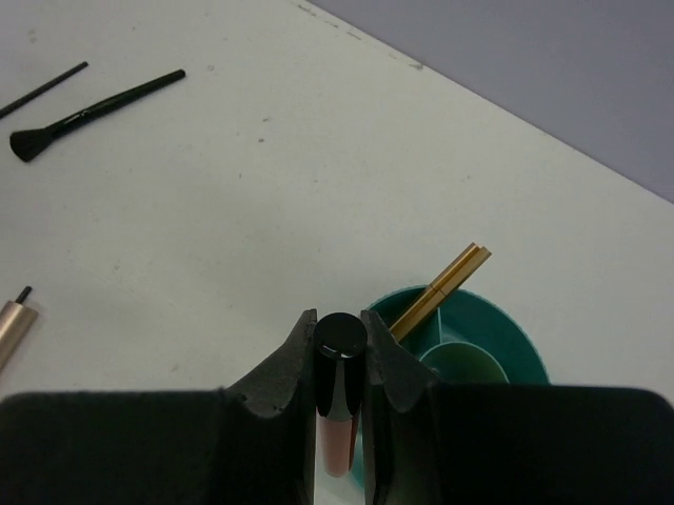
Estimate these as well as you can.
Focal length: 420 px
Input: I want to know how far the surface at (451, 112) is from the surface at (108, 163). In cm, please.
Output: 36.2 cm
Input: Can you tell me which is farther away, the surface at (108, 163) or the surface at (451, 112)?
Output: The surface at (451, 112)
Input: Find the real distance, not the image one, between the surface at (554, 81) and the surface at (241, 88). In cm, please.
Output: 33.2 cm
